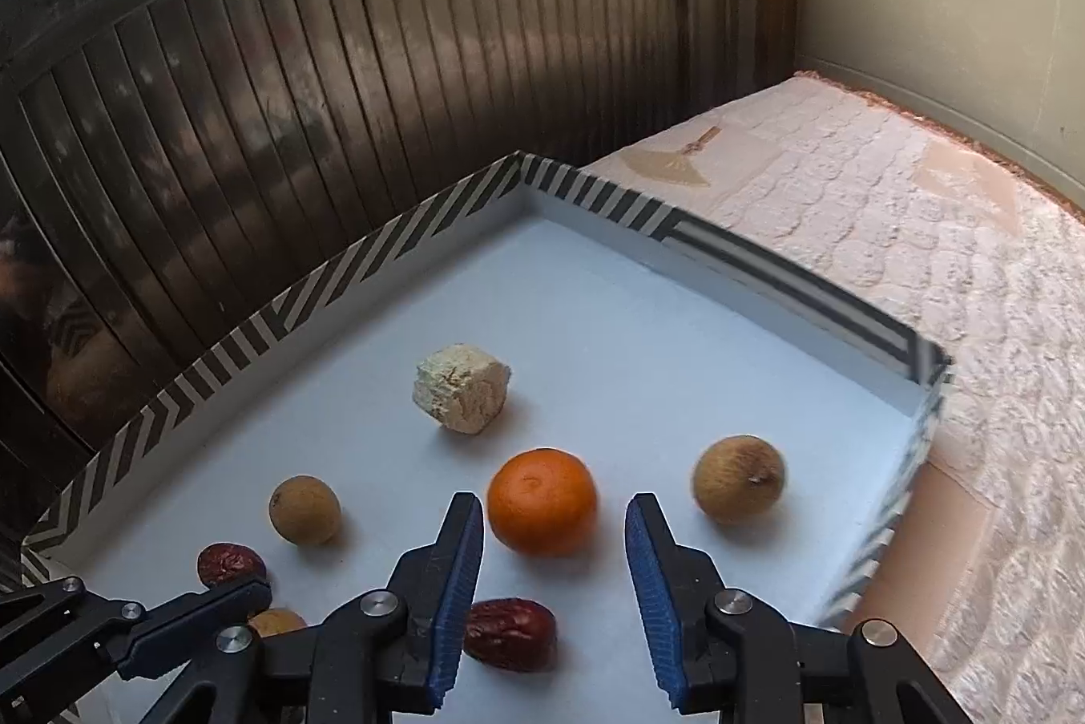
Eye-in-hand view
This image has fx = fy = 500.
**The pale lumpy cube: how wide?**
Somewhere near 32 mm.

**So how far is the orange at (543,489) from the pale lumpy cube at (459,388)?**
My estimate is 45 mm.

